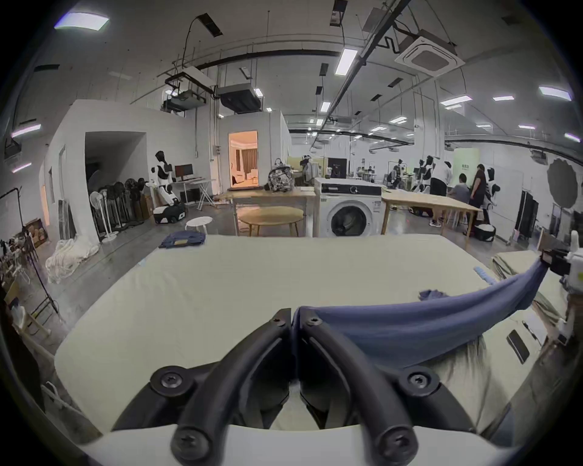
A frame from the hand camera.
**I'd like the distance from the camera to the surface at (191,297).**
525 mm

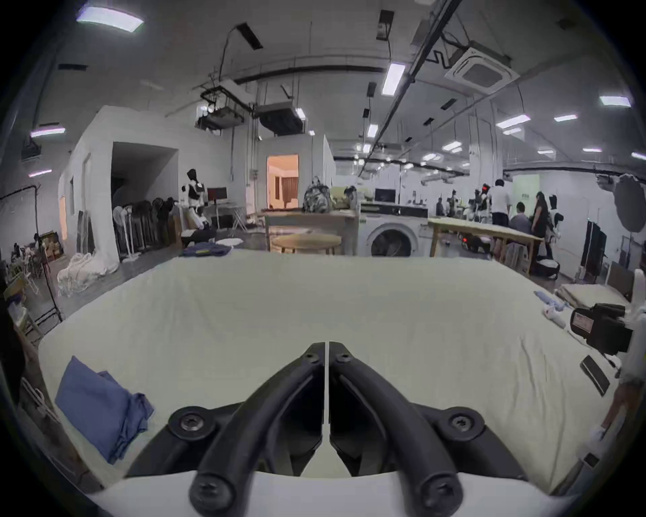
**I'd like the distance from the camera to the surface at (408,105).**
5773 mm

